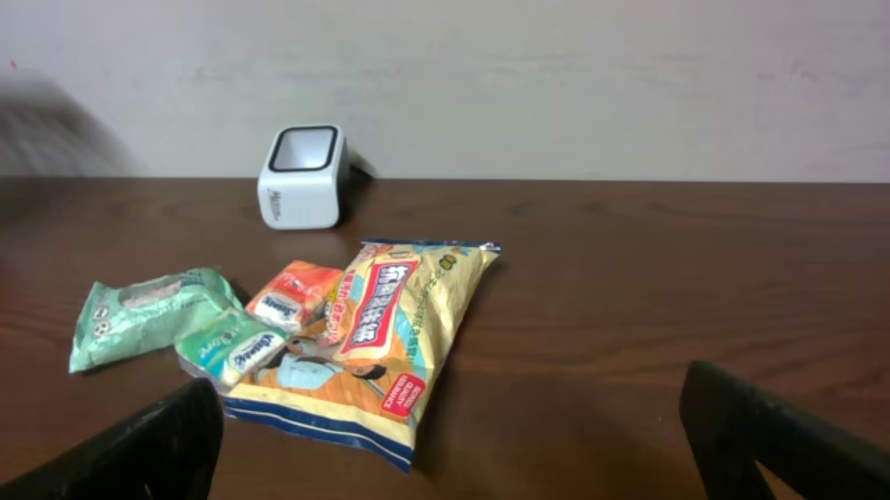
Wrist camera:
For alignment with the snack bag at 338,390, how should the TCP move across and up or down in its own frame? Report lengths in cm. Move the gripper 6.3 centimeters to the left and 12.0 centimeters down.
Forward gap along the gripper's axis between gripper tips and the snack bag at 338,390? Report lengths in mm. I'd say 139 millimeters.
